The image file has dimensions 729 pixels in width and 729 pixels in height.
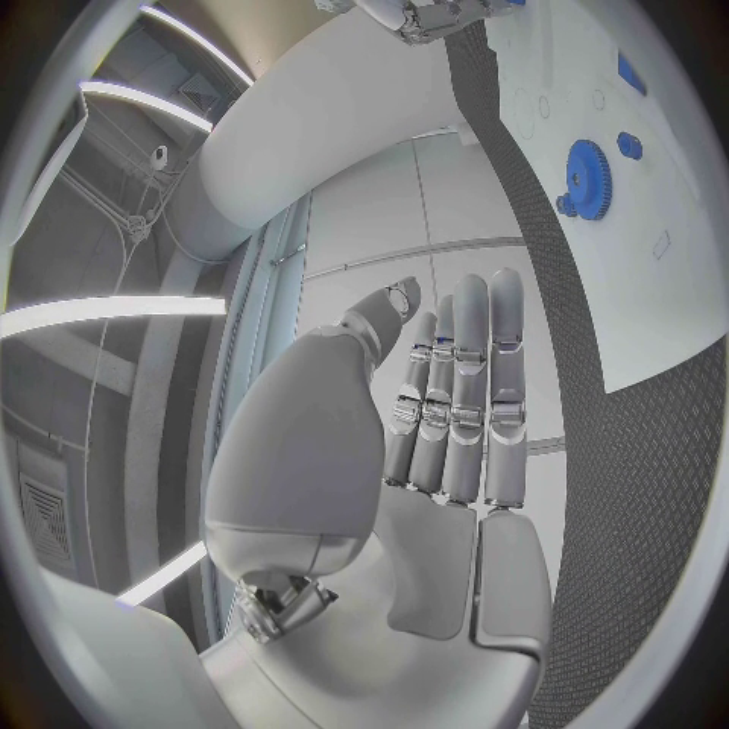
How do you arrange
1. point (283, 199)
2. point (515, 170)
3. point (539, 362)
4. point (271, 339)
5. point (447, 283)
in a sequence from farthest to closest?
point (271, 339)
point (283, 199)
point (447, 283)
point (539, 362)
point (515, 170)

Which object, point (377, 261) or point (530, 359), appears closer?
point (530, 359)

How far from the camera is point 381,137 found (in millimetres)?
999

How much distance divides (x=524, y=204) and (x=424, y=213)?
100.0cm

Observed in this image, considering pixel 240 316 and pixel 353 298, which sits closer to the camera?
pixel 353 298

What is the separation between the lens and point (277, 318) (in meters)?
1.828

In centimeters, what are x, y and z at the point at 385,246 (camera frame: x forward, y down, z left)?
(113.4, -56.2, -9.9)

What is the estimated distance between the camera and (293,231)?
202.5cm

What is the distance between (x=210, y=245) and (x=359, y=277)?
4.686ft

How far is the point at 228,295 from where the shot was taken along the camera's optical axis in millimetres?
1536

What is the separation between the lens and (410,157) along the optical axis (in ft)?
4.014

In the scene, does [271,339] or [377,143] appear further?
[271,339]

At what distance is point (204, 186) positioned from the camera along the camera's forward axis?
3.115 feet

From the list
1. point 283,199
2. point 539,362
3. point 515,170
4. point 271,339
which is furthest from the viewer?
point 271,339

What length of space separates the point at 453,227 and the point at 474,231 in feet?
0.401

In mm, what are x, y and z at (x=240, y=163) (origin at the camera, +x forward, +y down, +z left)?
(933, -1045, 816)

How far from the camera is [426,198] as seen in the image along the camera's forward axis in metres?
1.107

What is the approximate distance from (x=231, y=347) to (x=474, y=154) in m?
2.219

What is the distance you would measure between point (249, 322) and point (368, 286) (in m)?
1.244

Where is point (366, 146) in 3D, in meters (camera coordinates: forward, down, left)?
(1.048, -1.135, 0.008)

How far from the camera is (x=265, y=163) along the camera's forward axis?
39.11 inches

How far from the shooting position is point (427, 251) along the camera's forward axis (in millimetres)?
1040

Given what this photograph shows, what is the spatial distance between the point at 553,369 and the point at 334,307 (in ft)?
3.778
